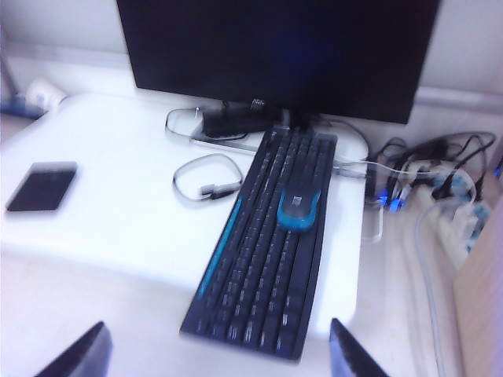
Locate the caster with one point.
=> I can't tell, because I don't see any caster.
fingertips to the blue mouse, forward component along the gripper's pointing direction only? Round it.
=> 36 centimetres
